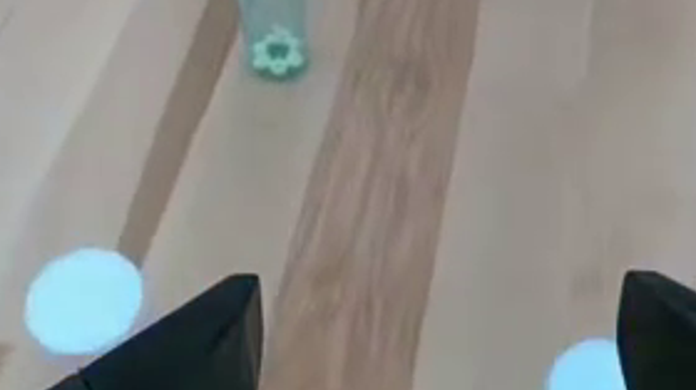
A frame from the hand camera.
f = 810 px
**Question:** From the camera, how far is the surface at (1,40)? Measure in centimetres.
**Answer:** Roughly 30.8 centimetres.

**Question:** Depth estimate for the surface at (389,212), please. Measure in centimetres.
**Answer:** The surface at (389,212) sits about 26.8 centimetres away.

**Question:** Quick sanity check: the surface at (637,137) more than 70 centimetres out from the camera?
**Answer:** No.

